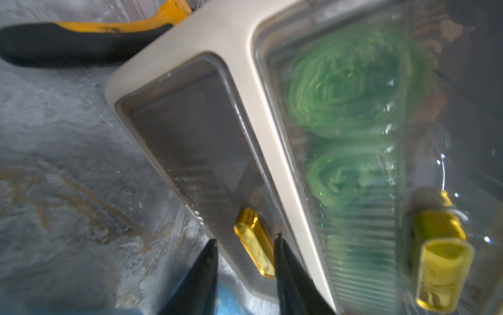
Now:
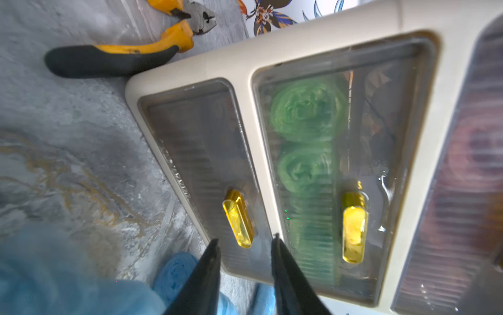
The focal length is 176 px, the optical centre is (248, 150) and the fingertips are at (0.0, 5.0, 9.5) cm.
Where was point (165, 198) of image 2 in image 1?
[174, 204]
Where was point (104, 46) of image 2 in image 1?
[70, 23]
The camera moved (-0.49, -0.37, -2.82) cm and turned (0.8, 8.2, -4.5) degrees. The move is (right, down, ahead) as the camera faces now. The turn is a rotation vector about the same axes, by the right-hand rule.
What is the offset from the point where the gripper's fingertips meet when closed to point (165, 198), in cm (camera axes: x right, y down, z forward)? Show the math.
Match in image 1: (174, 204)
Lens distortion: small
Corrected for the turn = (174, 204) rotated by (-0.8, -8.2, 4.5) degrees = (137, 203)
Shift in x = 137 - 165 = -28 px
Pixels from centre = 137 - 248 = -111 px
Depth = (focal length · move right - pixels from centre · move ahead) / shift = (176 · (-0.49) - (-111) · (-2.82)) / (-28) = (-86.24 - 313.02) / (-28) = -399.26 / (-28) = 14.3 cm
Right of the camera ≈ -6.6 cm
Down from the camera ≈ 3.6 cm
From the fingertips = (right, down, depth) - fingertips = (-6.6, 3.6, 14.3) - (0.0, 5.0, 9.5) = (-6.6, -1.4, 4.8) cm
Is that point where the fingertips would close? no
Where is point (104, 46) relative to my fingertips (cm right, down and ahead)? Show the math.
Match in image 1: (70, 23)
Lens distortion: small
Corrected for the turn = (70, 23) rotated by (-0.8, -8.2, 4.5) degrees = (26, -12)
Shift in x = 26 - 104 = -78 px
Pixels from centre = 26 - 248 = -222 px
Depth = (focal length · move right - pixels from centre · move ahead) / shift = (176 · (-0.49) - (-222) · (-2.82)) / (-78) = (-86.24 - 626.04) / (-78) = -712.28 / (-78) = 9.1 cm
Right of the camera ≈ -7.5 cm
Down from the camera ≈ -5.0 cm
From the fingertips = (right, down, depth) - fingertips = (-7.5, -5.0, 9.1) - (0.0, 5.0, 9.5) = (-7.5, -10.0, -0.4) cm
Is that point where the fingertips would close? no
